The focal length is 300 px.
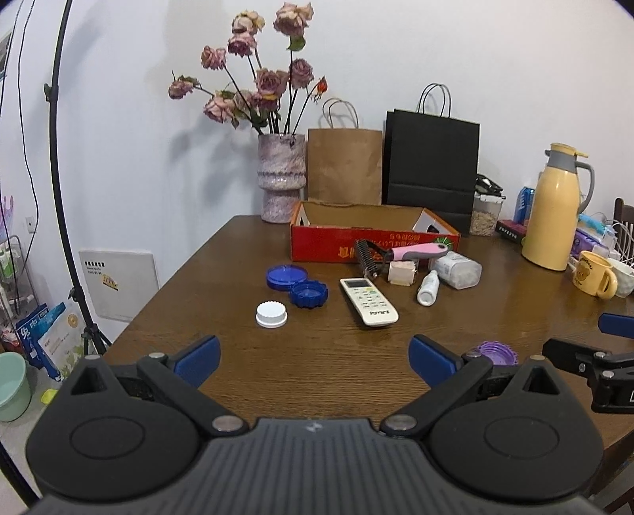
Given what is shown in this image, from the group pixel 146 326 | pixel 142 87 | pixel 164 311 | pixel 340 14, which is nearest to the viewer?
pixel 146 326

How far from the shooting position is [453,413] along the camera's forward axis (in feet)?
0.20

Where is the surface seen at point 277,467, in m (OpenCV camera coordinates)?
(-0.007, 0.038, 0.045)

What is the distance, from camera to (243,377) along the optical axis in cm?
28.3

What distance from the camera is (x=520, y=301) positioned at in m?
0.43

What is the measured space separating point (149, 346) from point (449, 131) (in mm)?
802

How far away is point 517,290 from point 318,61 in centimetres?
77.3

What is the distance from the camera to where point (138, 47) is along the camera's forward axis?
66.3cm

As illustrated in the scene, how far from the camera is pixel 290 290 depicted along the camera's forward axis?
413mm

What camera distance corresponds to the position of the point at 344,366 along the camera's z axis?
1.000 ft

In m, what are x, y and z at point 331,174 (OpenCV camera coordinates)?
(0.043, -0.245, 0.779)

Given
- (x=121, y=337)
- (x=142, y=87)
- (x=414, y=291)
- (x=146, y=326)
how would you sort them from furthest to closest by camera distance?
(x=142, y=87) → (x=414, y=291) → (x=146, y=326) → (x=121, y=337)

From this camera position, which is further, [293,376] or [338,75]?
[338,75]

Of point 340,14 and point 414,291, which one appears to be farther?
point 340,14

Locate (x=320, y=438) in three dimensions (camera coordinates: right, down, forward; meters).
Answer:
(0.001, 0.037, 0.054)

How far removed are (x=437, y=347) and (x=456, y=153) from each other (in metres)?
0.73

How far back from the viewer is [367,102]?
746mm

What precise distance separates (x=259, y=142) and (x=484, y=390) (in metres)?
0.75

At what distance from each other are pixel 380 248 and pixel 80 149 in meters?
1.14

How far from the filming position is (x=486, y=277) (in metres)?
0.52

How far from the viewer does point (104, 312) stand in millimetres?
1082

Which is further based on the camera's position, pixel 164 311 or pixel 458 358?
pixel 164 311

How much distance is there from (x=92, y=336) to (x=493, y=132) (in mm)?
1402
